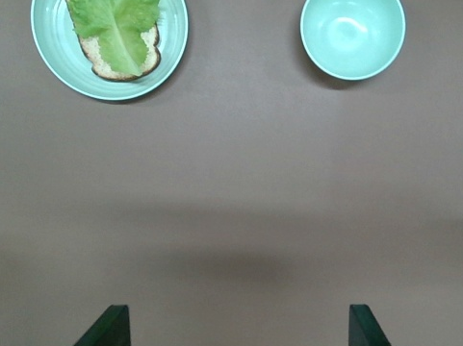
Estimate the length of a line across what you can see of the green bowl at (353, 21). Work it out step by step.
Actual size ≈ 13.6 cm
Opposite edges: (300, 26), (405, 26)
Apparent size = 405 - 300 = 105 px
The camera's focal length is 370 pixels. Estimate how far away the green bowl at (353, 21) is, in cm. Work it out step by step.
Depth = focal length · actual size / apparent size = 370 · 13.6 / 105 = 47.9 cm
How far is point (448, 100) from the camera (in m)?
0.545
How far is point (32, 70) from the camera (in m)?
0.506
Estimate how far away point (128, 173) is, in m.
0.529
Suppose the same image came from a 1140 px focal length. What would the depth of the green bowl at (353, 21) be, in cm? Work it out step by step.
Depth = focal length · actual size / apparent size = 1140 · 13.6 / 105 = 147.7 cm
